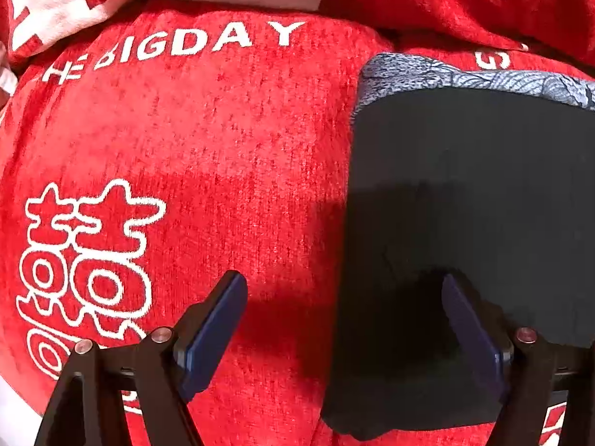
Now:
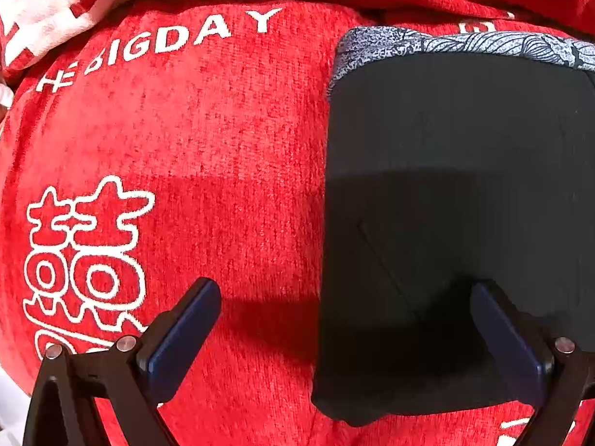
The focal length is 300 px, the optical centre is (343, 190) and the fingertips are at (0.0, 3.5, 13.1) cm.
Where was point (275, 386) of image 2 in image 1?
[280, 400]
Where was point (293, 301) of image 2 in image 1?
[303, 318]
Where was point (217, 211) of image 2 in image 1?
[231, 226]
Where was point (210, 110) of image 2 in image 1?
[227, 121]
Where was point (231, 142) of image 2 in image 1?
[247, 156]
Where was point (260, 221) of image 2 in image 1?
[274, 238]
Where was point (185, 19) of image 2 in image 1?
[204, 22]
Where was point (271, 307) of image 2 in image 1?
[280, 324]
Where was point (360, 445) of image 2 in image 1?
out of view
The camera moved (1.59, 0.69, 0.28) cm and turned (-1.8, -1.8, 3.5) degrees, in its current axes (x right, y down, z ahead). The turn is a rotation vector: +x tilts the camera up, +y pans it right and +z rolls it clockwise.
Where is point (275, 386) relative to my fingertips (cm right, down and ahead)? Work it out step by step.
Match in image 1: (280, 400)
Lens distortion: too large to triangulate
Estimated depth ≈ 15.7 cm
Right of the camera ≈ -4.3 cm
Down from the camera ≈ 12.5 cm
Offset = (right, down, depth) - fingertips = (-4.3, 12.5, 15.7) - (0.0, 3.5, 13.1) = (-4.3, 9.0, 2.6) cm
Would closing now pinch that exact spot? no
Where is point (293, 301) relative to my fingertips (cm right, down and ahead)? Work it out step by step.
Match in image 1: (303, 318)
Lens distortion: small
With the camera's turn undone = (303, 318) rotated by (1.8, 1.8, -3.5) degrees = (320, 308)
Parallax in x = 320 - 293 = 27 px
Pixels from centre = 320 - 343 = -23 px
Depth = (focal length · move right - pixels from centre · move ahead) / parallax = (300 · 1.59 - (-23) · 0.28) / 27 = (477 - (-6.44)) / 27 = 483.44 / 27 = 17.9 cm
Right of the camera ≈ -3.1 cm
Down from the camera ≈ 7.0 cm
Offset = (right, down, depth) - fingertips = (-3.1, 7.0, 17.9) - (0.0, 3.5, 13.1) = (-3.1, 3.5, 4.8) cm
Would closing now pinch that exact spot? no
